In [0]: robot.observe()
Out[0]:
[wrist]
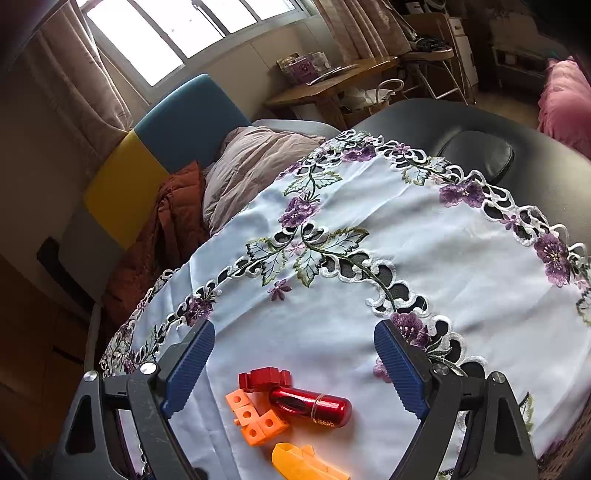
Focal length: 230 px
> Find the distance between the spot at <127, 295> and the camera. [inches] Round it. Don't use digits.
twenty-three inches
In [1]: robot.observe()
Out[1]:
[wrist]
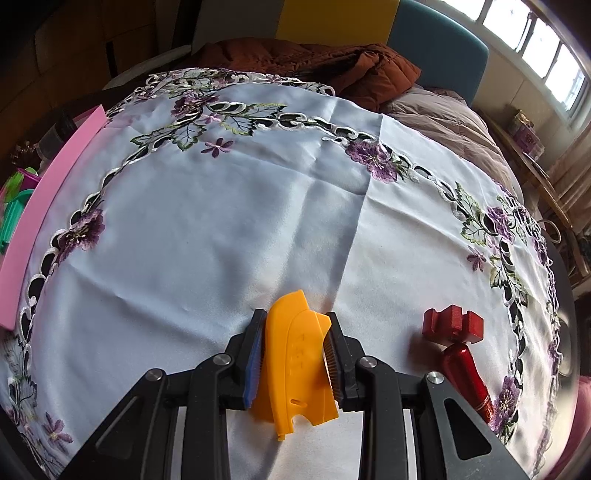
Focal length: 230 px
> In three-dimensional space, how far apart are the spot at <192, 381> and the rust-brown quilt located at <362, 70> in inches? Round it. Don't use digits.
twenty-three inches
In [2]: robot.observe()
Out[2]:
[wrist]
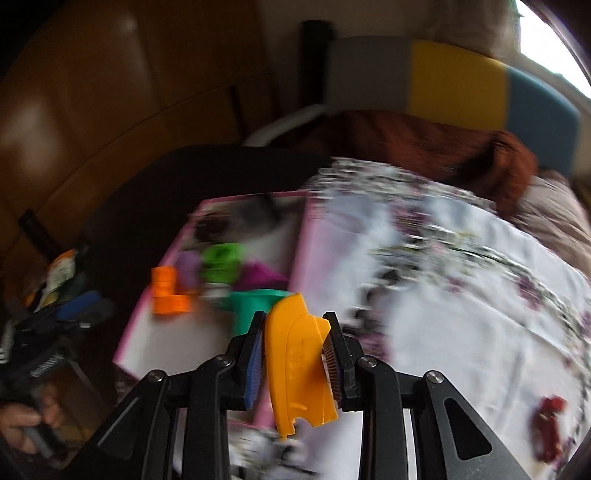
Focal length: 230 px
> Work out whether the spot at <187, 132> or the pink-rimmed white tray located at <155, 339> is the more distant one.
the spot at <187, 132>
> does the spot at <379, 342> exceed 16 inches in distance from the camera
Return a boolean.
false
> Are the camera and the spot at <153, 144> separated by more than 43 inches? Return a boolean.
false
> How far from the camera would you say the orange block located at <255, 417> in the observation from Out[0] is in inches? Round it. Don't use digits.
six inches
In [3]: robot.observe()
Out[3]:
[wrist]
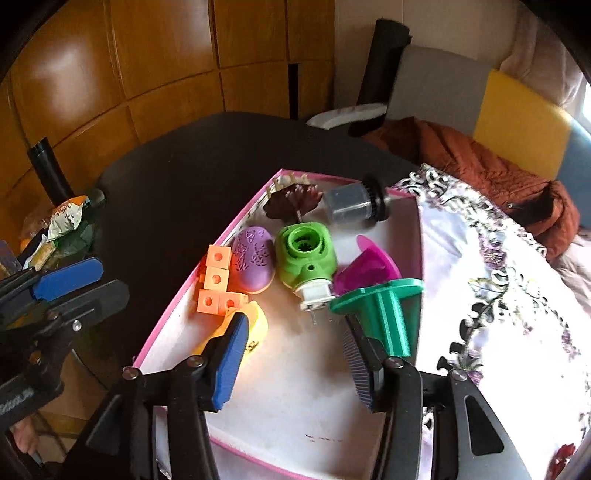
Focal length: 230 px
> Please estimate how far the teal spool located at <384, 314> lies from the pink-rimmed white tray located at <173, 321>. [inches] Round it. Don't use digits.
seven inches
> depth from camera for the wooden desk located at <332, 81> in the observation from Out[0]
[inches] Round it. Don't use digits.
twenty-six inches
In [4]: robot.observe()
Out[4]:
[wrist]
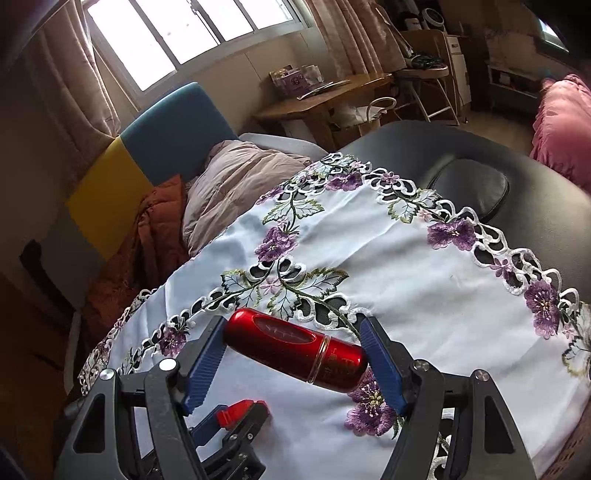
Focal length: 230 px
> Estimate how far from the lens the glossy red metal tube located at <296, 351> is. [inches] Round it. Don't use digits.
four inches
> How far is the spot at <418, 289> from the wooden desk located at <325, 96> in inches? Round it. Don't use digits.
thirty-one inches
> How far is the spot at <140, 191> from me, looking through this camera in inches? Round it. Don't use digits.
twenty-seven inches
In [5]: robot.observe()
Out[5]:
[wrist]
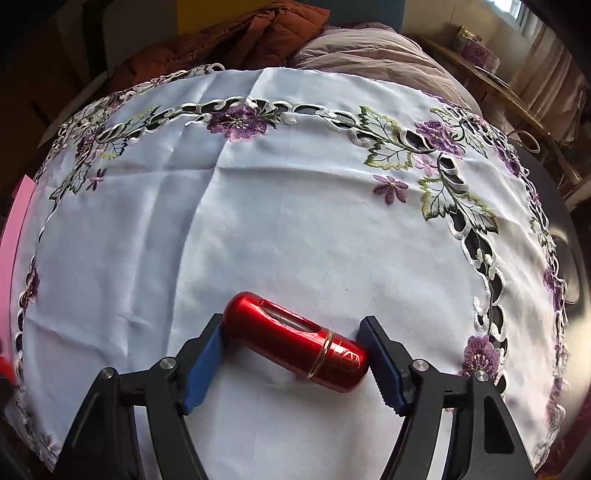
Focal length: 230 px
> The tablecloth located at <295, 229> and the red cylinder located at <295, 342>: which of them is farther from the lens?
the tablecloth
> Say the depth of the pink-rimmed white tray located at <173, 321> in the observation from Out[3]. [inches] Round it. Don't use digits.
seven inches
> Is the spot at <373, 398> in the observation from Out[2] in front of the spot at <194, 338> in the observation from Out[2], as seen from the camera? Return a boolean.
true
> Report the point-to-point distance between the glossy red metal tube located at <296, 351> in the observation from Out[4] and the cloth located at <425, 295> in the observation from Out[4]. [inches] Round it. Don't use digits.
six inches
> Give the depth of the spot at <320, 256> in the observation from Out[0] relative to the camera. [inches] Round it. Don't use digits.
ten inches
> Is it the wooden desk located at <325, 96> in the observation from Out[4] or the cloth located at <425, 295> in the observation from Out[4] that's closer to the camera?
the cloth
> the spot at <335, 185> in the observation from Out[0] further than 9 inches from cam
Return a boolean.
true
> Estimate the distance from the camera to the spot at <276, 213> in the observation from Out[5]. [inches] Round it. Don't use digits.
six inches
